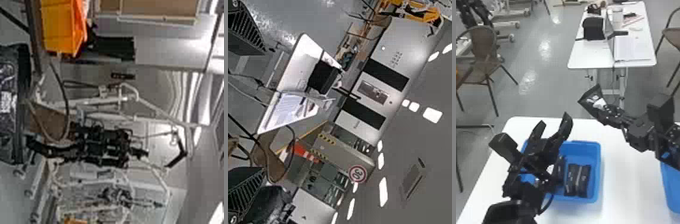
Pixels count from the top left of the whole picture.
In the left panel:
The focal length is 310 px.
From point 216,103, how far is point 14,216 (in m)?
3.715

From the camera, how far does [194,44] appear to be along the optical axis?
500.2 cm

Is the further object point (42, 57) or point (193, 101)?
point (193, 101)

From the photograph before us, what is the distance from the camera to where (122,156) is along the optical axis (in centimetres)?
321.6

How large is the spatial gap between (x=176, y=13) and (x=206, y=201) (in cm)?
348.3

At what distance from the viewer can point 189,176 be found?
6.758 m

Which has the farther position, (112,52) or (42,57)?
(112,52)

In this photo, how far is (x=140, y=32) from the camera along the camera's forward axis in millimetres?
5099

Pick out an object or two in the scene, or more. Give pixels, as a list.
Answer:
- package [9, 106]

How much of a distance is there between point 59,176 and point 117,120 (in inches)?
53.04

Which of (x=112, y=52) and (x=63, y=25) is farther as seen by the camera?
(x=112, y=52)

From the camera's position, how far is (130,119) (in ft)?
15.752

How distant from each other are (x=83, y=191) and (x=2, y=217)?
85.69 inches

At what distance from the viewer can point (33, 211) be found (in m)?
4.209

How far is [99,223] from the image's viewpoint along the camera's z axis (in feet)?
16.882

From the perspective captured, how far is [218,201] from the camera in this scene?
5.238 meters

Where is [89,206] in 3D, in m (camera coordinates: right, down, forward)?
(-0.402, 1.546, 5.180)

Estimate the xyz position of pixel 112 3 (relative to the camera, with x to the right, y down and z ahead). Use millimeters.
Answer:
(-14, -1261, 3605)
